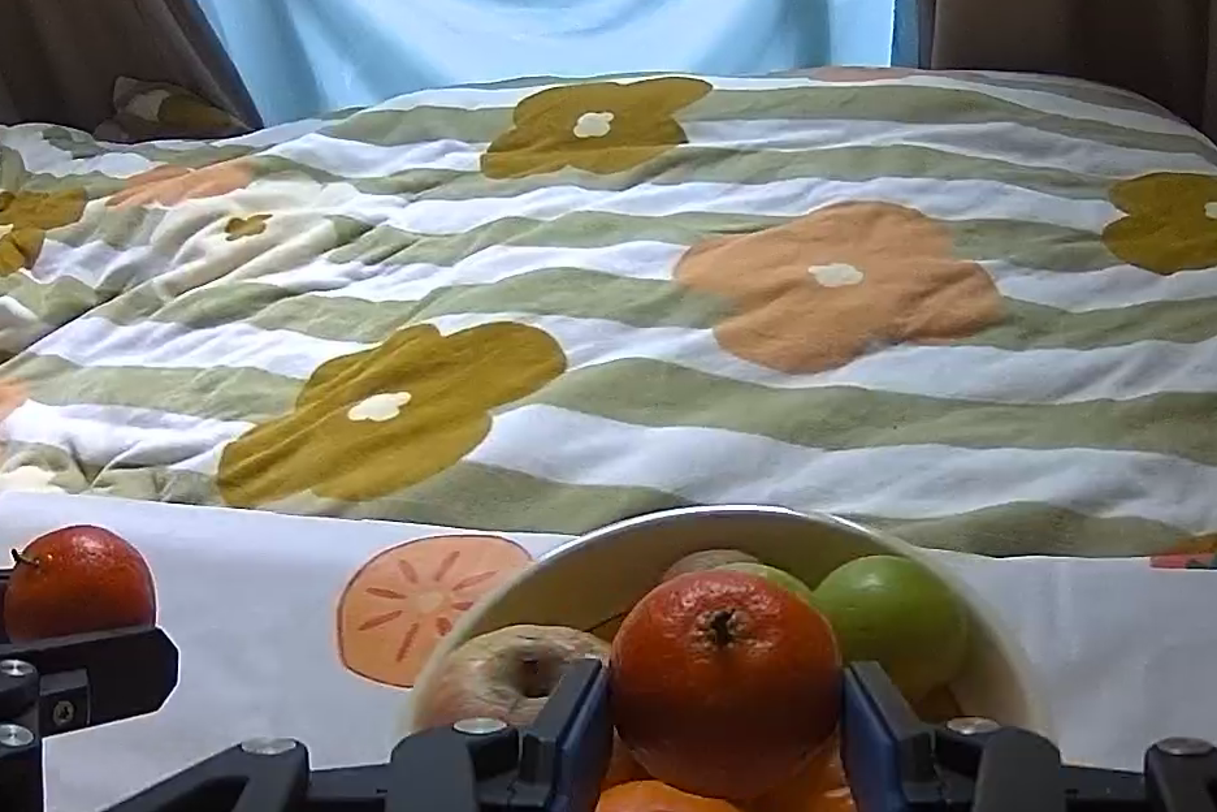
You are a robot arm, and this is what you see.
(1) Would the orange at (722, 666) need a longer hook than the green apple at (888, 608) to pull it in to the camera? Return JSON.
Solution: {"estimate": "no"}
(2) Which would a tape measure from the camera show a bigger reading for, the green apple or the orange at (722, 666)? Return JSON.
Solution: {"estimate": "the green apple"}
